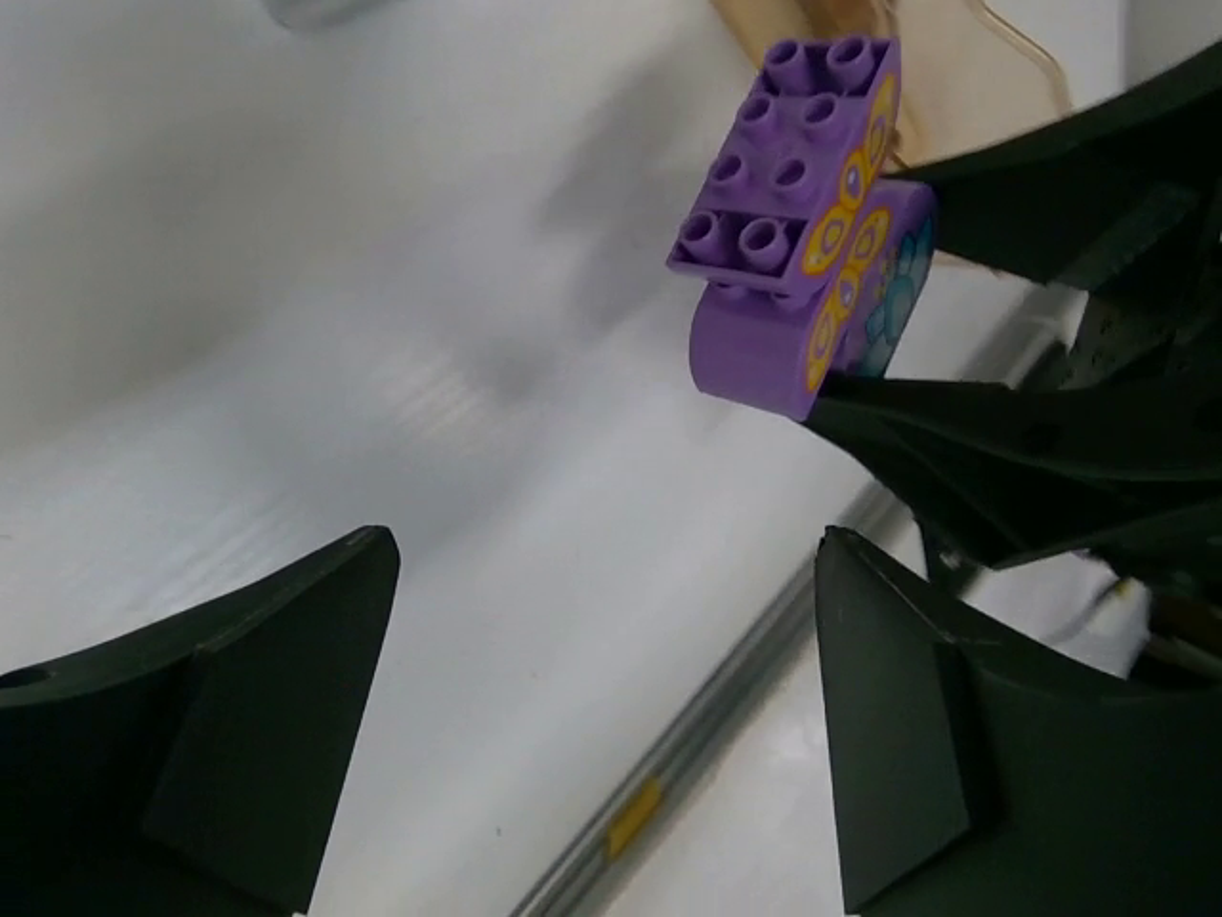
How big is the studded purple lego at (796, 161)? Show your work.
Physical size ≈ 6.3 cm
Endpoints: (743, 284), (851, 36)
Size in pixels = √((851 − 743)² + (284 − 36)²) = 270 px
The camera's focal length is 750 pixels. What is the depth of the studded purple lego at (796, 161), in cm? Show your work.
Depth = focal length × physical size ÷ size in pixels = 750 × 6.3 ÷ 270 = 17.5 cm
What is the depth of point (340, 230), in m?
0.197
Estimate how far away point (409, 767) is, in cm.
25.4
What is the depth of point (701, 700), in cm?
35.7
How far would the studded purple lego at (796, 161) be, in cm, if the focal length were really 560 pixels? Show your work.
Depth = focal length × physical size ÷ size in pixels = 560 × 6.3 ÷ 270 = 13.1 cm
